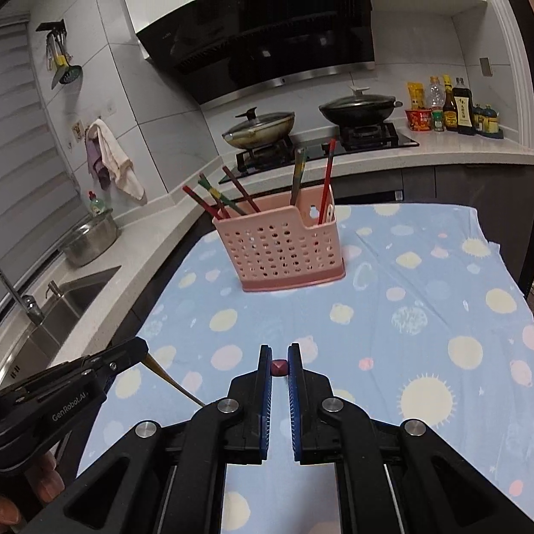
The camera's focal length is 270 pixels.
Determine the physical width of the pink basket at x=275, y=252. 18.0 centimetres
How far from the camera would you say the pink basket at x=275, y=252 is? 41.5 centimetres
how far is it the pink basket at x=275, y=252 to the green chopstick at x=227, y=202 10.9 centimetres
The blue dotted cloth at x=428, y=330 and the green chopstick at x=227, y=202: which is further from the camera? the green chopstick
